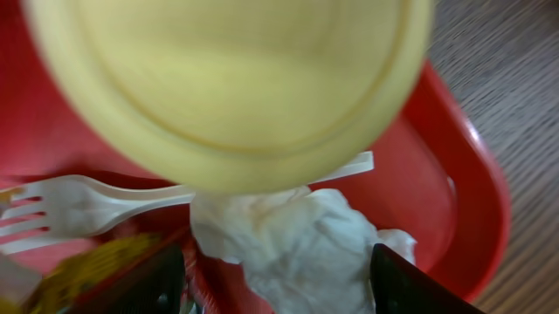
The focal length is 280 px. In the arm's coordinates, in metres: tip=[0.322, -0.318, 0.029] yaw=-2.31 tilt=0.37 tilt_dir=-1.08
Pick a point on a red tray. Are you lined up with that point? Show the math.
Red tray: pixel (431, 193)
Spot straight below the gripper: (277, 258)
Gap right in the picture ≈ 0.083 m
Gap up in the picture ≈ 0.012 m
Picture right, in the arm's axes = (cos(yaw), sin(yaw)) = (cos(-2.31), sin(-2.31)) = (-0.674, -0.739)
Picture up, in the arm's axes = (-sin(yaw), cos(yaw)) = (0.739, -0.674)
Move = gap right · picture right + gap up · picture up = 0.083 · (-0.674, -0.739) + 0.012 · (0.739, -0.674) = (-0.047, -0.069) m
Target = tip + move = (0.322, -0.318) + (-0.047, -0.069) = (0.275, -0.387) m
Length of the move = √((-0.047)² + (-0.069)²) = 0.083 m
Lined up (within 0.02 m)? 0.083 ≥ 0.02, so no
